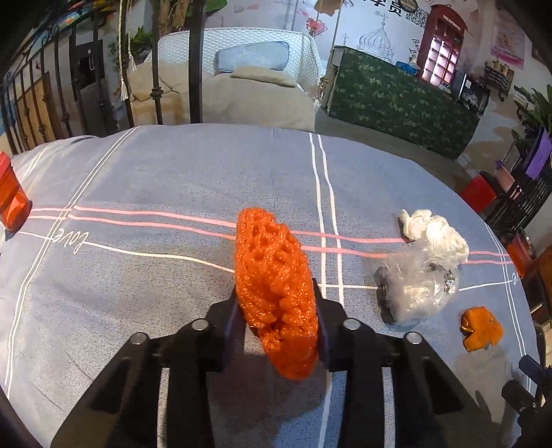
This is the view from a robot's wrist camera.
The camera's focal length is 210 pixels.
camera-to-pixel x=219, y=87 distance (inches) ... 34.0
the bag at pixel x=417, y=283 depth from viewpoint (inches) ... 4.7
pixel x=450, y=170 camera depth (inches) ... 61.2
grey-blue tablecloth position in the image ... x=155, y=193
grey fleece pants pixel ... Grey fleece pants not found.
